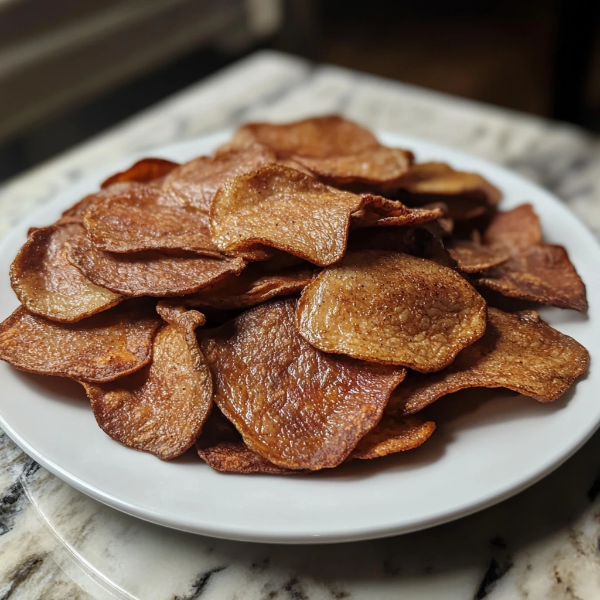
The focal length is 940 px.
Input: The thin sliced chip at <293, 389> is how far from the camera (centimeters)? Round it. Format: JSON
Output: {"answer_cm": 33}
